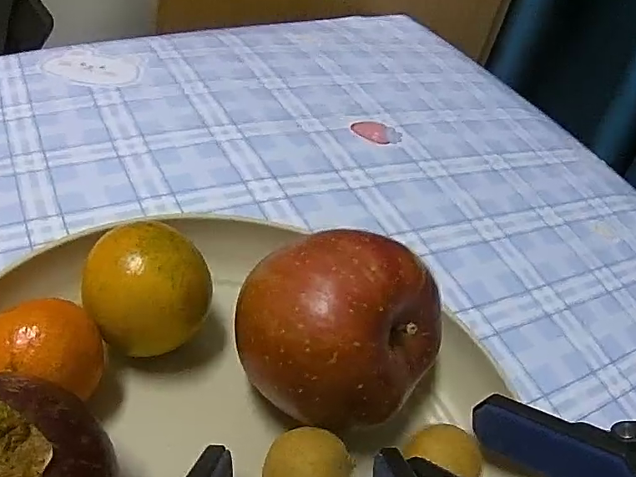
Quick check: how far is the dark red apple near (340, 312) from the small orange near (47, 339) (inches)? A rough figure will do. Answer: 3
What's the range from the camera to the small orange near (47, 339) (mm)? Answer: 159
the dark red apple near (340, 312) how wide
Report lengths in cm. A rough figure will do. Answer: 6
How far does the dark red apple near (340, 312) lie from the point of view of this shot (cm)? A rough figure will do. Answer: 16
